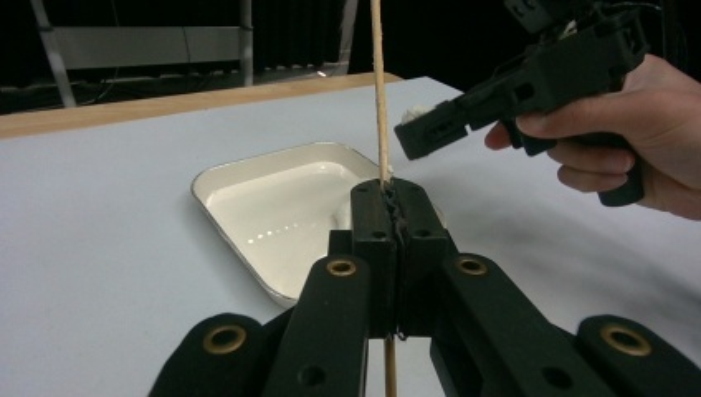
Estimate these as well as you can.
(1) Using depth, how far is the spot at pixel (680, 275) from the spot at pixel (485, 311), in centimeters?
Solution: The distance separating the spot at pixel (680, 275) and the spot at pixel (485, 311) is roughly 34.0 centimeters.
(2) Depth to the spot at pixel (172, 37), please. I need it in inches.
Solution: Measured from the camera, the spot at pixel (172, 37) is 58.9 inches away.
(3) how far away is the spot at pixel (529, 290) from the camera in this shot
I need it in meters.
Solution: The spot at pixel (529, 290) is at a depth of 0.253 meters.
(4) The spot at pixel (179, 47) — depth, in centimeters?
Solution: Looking through the camera, the spot at pixel (179, 47) is about 153.2 centimeters away.
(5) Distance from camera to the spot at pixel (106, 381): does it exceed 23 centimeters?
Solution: no
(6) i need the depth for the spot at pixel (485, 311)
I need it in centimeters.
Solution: The spot at pixel (485, 311) has a depth from the camera of 6.0 centimeters.
